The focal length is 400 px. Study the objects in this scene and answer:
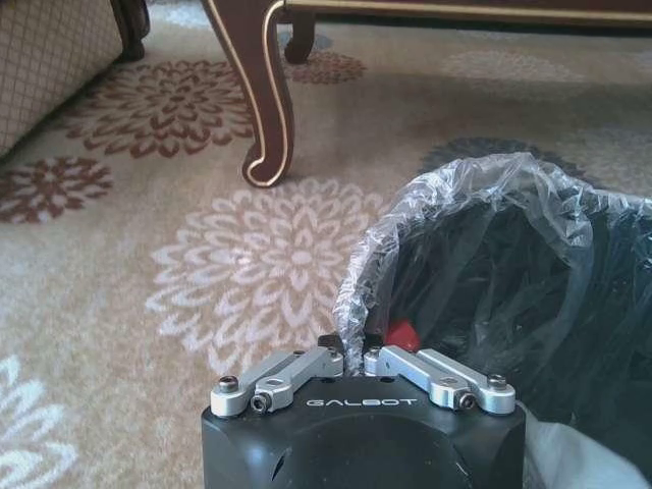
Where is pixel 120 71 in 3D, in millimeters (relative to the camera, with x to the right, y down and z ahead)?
(-610, -529, 1175)

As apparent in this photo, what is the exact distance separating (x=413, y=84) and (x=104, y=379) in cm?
110.8

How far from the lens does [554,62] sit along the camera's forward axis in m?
1.396

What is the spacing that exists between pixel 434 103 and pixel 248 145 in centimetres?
54.2

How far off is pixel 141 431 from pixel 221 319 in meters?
0.164

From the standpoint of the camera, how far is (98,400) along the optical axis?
1.494 ft

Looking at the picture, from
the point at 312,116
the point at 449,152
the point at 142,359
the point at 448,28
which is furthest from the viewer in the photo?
the point at 448,28

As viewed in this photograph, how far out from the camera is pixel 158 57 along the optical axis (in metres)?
1.275

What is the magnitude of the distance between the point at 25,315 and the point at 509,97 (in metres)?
1.240

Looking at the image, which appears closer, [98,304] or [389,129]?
[98,304]

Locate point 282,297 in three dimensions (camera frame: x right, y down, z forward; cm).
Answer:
(-6.4, 6.8, 57.6)

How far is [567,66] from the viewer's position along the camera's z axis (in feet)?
4.476

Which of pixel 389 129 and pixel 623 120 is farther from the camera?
pixel 623 120

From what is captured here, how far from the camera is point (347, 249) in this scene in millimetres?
658

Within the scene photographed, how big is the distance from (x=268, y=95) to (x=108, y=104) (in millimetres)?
597

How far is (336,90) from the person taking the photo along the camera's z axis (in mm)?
1138

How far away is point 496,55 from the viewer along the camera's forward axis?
1.432 metres

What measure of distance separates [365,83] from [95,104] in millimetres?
735

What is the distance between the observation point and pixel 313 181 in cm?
79.7

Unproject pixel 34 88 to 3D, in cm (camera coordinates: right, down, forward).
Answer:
(-59.7, -33.1, 80.9)

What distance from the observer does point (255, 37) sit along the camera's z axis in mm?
596

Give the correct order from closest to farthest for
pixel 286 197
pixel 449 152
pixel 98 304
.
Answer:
pixel 98 304
pixel 286 197
pixel 449 152

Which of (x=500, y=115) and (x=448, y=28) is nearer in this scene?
(x=500, y=115)
